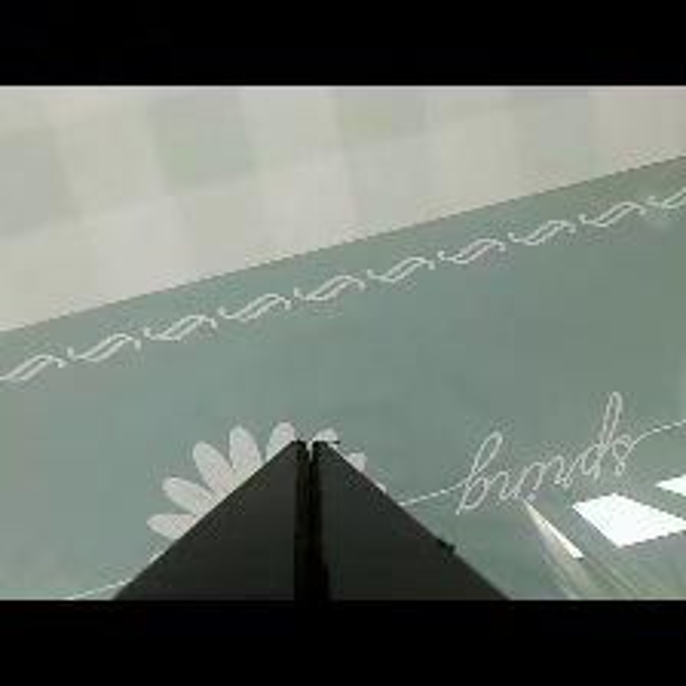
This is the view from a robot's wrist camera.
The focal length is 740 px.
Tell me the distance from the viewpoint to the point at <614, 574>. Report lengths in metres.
About 0.399m from the camera.
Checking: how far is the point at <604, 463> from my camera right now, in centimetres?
Roughly 38.4cm.
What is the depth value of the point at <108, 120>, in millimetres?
Estimated at 312mm.
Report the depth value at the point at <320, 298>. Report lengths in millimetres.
About 344mm from the camera.
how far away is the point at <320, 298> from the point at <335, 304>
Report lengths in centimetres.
0.8cm
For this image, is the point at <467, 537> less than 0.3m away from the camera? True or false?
false
